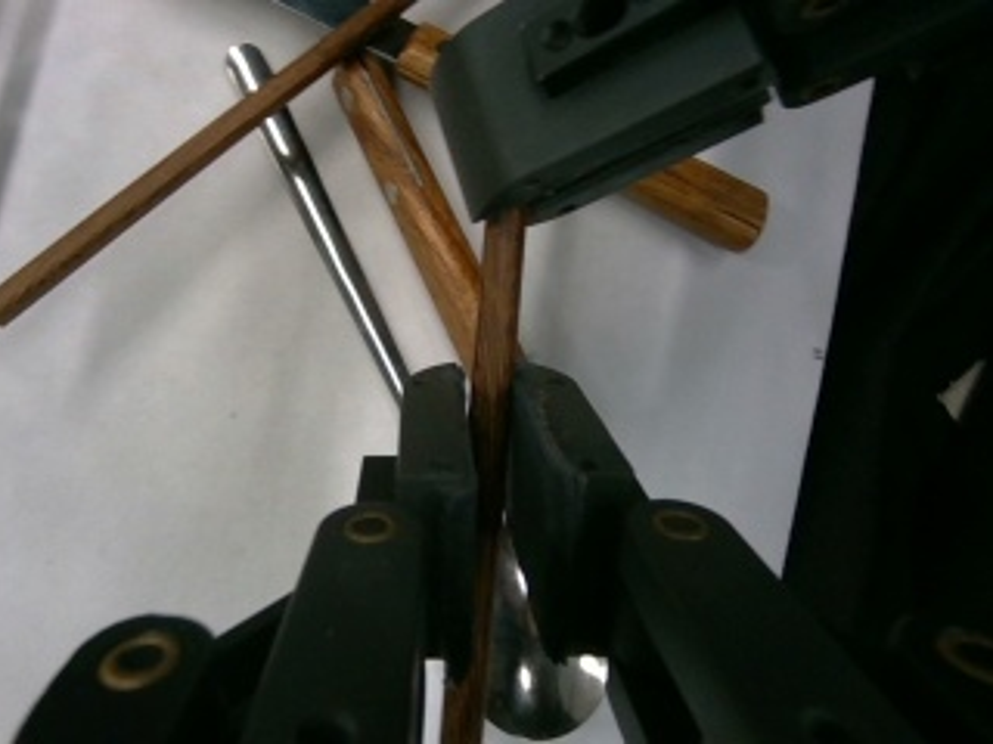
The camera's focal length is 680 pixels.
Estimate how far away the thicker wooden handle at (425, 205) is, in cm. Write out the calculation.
Actual size ≈ 1.3 cm
Opposite edges: (397, 219), (445, 197)
Size in the image = √((445 − 397)² + (219 − 197)²) = 53 px
Distance = focal length × actual size ÷ size in the image = 680 × 1.3 ÷ 53 = 16.7 cm
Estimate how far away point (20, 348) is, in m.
0.17
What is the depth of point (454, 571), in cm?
7.7
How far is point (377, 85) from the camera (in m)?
0.16
